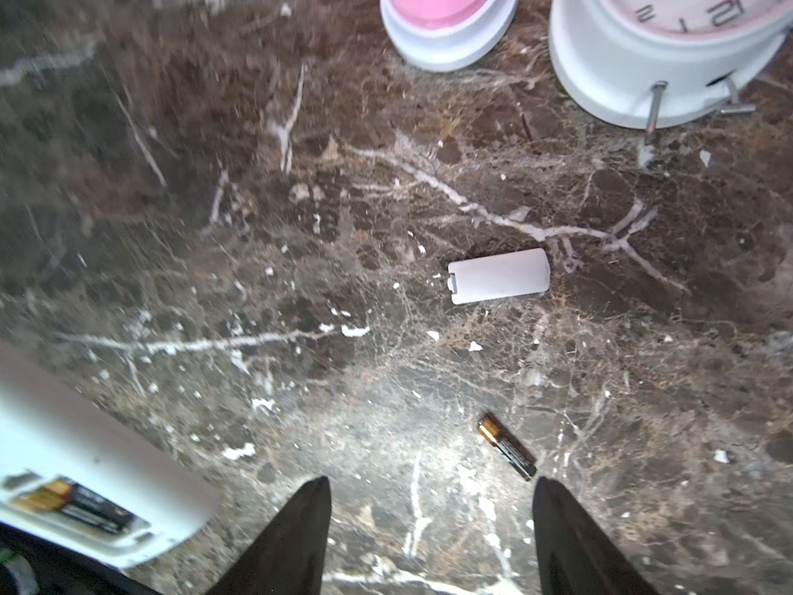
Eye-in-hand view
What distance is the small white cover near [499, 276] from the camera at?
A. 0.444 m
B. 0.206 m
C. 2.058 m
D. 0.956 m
B

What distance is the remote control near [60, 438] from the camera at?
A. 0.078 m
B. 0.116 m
B

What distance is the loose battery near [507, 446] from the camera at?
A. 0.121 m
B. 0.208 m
B

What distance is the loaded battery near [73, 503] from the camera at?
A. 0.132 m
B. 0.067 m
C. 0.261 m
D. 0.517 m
A

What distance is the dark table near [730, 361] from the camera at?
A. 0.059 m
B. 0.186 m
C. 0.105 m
B

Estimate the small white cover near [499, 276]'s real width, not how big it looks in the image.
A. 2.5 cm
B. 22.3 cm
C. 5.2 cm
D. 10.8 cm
A

